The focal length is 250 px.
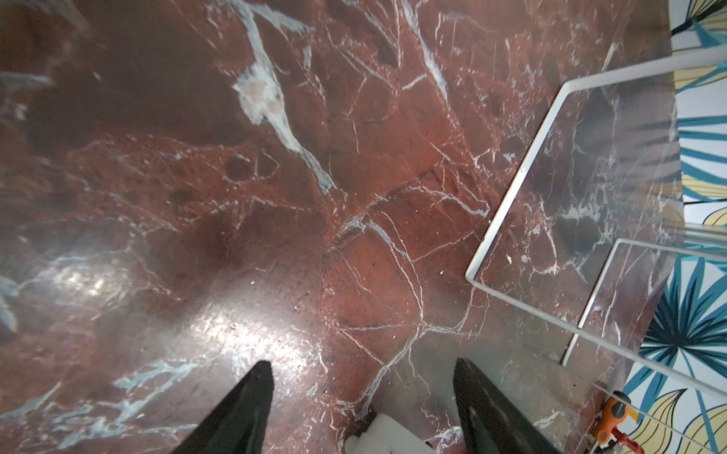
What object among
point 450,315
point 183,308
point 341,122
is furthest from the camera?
point 450,315

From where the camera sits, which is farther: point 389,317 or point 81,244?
point 389,317

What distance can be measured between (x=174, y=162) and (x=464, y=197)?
0.188 m

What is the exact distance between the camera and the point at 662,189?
1.524ft

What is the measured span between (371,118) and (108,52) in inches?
4.52

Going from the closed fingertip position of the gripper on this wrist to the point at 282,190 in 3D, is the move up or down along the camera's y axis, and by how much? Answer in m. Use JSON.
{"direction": "up", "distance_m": 0.068}

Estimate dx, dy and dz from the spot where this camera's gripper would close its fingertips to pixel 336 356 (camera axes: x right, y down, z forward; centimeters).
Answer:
(-1.7, 3.1, 7.3)

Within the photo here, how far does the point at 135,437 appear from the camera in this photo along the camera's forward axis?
119mm

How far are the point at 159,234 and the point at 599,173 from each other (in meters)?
0.446

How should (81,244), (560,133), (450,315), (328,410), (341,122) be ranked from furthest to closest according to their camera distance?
(560,133) → (450,315) → (328,410) → (341,122) → (81,244)

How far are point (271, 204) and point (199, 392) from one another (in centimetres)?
9.8

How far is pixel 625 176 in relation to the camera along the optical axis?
367 millimetres

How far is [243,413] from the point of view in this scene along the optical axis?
0.072 metres

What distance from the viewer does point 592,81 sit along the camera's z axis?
9.00 inches

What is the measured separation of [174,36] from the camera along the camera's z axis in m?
0.102

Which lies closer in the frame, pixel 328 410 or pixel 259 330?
pixel 259 330

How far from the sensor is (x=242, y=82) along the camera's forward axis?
4.58 inches

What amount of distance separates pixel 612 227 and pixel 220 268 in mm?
508

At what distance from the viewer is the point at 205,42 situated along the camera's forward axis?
107 mm

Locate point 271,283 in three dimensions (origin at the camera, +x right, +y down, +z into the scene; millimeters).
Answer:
(-50, 29, 139)

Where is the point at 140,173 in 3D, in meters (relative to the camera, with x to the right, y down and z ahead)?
(-0.091, -0.020, 0.104)

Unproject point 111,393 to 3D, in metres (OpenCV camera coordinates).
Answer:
(-0.111, 0.069, 0.112)

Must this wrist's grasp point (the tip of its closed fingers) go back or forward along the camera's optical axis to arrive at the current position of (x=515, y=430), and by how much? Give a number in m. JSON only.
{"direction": "back", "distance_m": 0.034}

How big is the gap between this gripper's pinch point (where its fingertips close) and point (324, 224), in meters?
0.077

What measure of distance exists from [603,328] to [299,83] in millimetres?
590

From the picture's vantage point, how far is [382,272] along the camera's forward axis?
0.176 meters

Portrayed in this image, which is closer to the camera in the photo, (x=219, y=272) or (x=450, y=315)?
(x=219, y=272)
